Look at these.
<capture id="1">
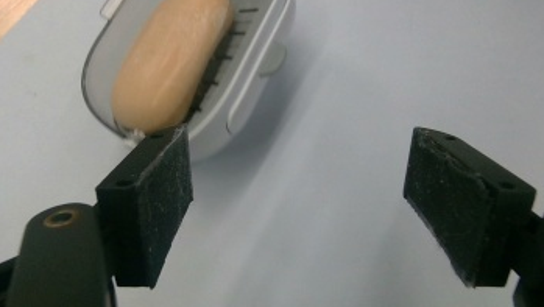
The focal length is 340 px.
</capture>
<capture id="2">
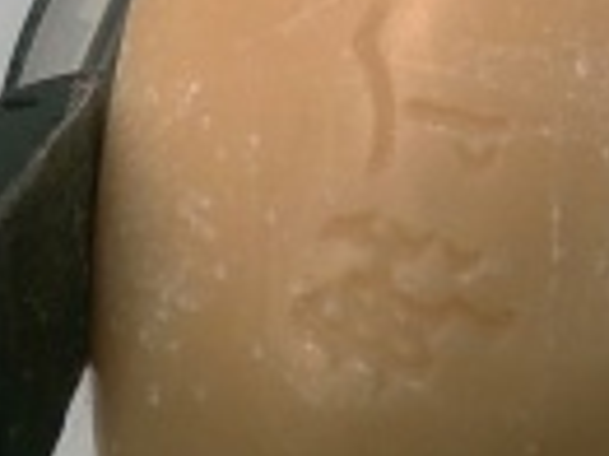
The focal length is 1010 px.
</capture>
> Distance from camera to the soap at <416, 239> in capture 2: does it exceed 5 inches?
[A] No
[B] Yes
[A]
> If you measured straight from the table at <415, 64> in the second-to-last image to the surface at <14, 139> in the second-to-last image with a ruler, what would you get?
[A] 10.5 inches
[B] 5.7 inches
[A]
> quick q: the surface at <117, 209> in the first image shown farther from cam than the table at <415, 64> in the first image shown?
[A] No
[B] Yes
[A]
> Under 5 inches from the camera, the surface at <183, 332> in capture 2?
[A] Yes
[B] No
[A]
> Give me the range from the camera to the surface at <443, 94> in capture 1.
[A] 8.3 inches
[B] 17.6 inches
[A]
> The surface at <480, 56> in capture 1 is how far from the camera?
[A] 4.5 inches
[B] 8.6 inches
[B]
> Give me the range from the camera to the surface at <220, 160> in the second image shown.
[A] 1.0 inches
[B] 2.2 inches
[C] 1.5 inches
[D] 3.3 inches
[D]
